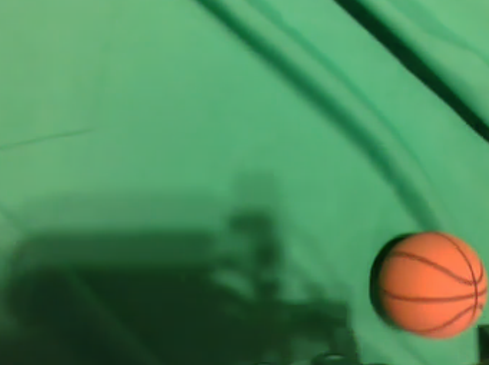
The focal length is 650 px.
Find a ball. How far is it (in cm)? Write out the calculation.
Position in the image: (432, 269)
Edge pixels: (380, 285), (486, 285)
Apparent size = 486 - 380 = 106 px
Real size ≈ 5.8 cm
Depth = focal length · real size / apparent size = 650 · 5.8 / 106 = 35.6 cm
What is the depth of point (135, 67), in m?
0.33
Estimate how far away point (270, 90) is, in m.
0.36
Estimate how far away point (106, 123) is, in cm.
33.2
